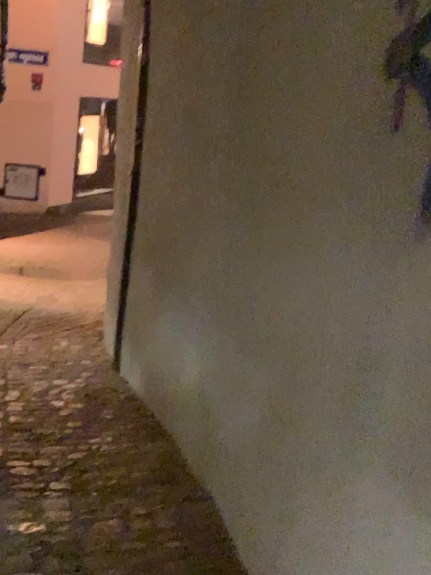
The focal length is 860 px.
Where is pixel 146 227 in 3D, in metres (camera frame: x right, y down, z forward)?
(-0.37, -0.32, 4.57)

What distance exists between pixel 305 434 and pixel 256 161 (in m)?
0.97

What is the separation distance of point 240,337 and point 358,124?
1.04m

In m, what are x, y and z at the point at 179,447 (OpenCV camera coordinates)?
(-0.15, 0.67, 3.65)

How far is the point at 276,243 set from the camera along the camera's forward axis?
8.87ft

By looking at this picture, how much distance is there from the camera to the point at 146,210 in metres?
4.58

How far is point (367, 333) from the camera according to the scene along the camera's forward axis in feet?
6.86

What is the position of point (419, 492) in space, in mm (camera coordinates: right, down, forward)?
(413, 415, 1805)

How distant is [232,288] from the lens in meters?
3.11

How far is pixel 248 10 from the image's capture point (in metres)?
2.96

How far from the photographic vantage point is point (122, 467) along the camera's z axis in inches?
133

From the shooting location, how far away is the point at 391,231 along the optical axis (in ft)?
6.55

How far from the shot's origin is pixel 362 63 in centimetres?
216

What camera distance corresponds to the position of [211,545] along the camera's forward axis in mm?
2782
